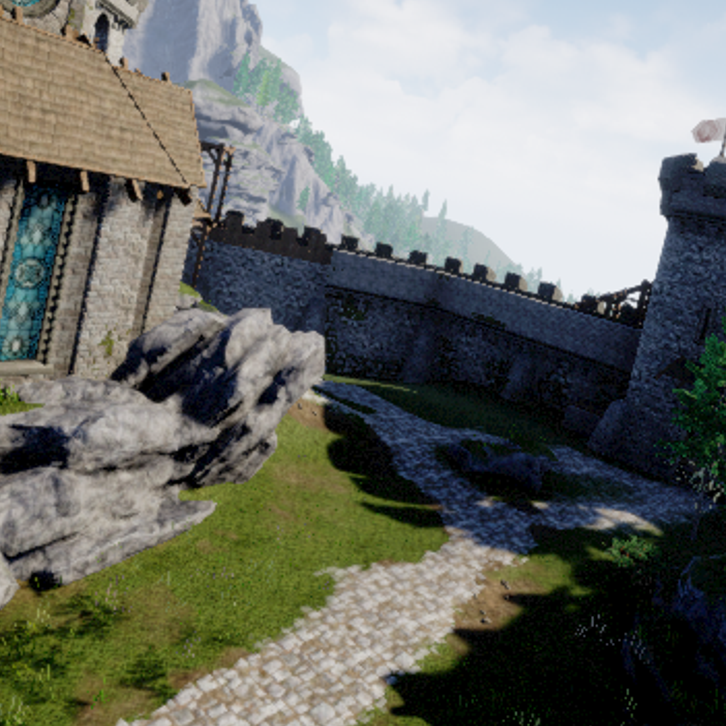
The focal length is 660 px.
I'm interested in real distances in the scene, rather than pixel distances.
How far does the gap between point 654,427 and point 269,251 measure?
28.6 m

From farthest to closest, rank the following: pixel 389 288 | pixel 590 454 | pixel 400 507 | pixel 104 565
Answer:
pixel 389 288
pixel 590 454
pixel 400 507
pixel 104 565

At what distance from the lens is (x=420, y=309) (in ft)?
162

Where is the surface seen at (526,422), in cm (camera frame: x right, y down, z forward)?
(991, 340, 3963)

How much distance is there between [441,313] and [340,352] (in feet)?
26.7

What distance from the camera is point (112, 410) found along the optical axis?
1823cm

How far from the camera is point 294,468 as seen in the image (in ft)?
85.5

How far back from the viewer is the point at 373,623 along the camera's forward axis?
1890cm

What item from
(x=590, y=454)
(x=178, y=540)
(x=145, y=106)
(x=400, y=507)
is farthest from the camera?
(x=590, y=454)

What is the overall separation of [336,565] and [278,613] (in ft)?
9.57

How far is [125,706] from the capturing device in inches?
594

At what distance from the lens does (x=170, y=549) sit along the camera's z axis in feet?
64.0

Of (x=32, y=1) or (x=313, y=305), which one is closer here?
(x=32, y=1)

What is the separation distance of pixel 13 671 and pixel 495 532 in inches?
605

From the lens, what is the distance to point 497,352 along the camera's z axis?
46229 millimetres

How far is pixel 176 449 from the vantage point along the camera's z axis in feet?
64.4

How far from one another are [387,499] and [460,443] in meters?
6.04

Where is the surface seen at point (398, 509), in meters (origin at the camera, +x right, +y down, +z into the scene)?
(1.47, 5.20, 25.61)

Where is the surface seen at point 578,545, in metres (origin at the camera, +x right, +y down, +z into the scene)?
(8.14, 6.61, 25.21)

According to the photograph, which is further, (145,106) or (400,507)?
(400,507)

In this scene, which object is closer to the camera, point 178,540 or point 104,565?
point 104,565

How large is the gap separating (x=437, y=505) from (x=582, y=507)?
6875 mm

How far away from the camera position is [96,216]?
1839cm
